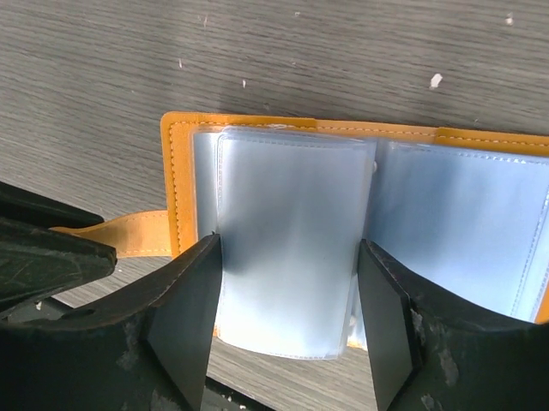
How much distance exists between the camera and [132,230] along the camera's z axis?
0.508ft

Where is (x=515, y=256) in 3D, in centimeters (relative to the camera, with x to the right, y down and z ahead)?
(8.7, 1.8, 12.8)

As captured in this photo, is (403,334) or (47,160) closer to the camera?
(403,334)

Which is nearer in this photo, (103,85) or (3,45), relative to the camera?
(103,85)

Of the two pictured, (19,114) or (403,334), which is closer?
(403,334)

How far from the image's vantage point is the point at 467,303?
0.081m

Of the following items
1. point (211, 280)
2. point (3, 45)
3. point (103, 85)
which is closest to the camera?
point (211, 280)

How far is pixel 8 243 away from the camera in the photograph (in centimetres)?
11.9

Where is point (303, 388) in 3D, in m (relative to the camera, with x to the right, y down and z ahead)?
(0.016, 0.100, 0.200)

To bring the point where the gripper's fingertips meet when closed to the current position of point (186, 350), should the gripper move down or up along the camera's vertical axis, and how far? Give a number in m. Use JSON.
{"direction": "down", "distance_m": 0.022}

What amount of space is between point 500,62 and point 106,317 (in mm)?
143

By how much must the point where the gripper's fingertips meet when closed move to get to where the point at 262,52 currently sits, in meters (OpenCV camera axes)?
(-0.010, -0.083, 0.010)

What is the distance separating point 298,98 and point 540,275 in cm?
11.6

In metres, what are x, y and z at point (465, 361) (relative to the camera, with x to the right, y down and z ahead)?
(0.029, 0.024, 0.054)

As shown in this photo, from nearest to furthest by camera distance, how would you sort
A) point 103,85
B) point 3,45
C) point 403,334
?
point 403,334, point 103,85, point 3,45

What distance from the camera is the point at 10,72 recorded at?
0.224m

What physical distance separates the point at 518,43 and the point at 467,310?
0.331 feet

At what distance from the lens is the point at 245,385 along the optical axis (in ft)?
0.712

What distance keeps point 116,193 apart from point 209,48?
10.0 cm

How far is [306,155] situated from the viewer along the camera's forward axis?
0.418 feet

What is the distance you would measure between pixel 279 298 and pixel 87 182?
0.481 ft

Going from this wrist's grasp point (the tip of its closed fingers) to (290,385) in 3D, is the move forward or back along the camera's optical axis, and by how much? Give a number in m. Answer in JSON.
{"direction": "forward", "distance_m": 0.054}

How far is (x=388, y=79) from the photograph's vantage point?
0.142 meters

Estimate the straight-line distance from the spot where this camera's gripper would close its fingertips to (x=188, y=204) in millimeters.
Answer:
44

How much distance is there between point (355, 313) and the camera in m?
0.150

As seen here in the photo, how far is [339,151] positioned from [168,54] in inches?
4.09

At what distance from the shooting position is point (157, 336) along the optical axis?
0.262ft
